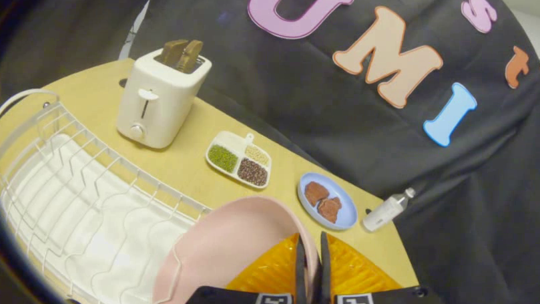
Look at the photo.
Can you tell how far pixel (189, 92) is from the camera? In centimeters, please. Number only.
37
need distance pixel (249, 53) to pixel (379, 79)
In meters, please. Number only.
0.47
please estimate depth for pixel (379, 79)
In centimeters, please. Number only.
66
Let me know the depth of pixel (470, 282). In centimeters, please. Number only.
47
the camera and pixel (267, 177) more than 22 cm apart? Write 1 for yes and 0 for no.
1
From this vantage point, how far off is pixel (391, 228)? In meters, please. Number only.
0.64
